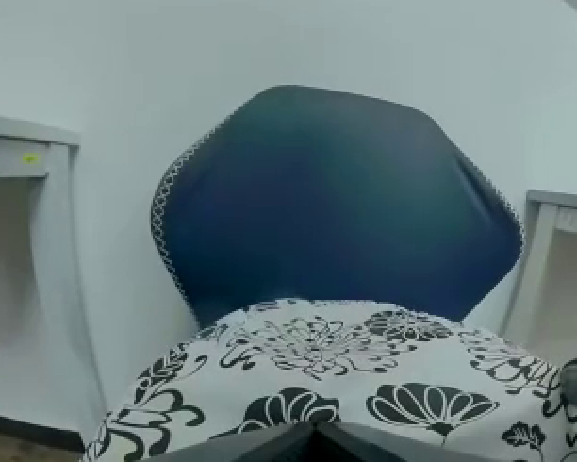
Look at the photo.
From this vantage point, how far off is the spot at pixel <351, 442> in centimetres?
7.5

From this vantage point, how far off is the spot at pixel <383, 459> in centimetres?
6.2

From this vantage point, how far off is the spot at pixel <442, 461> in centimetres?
5.8

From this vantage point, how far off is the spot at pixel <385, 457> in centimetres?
6.3

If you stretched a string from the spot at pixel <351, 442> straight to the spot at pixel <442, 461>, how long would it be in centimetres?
2.9

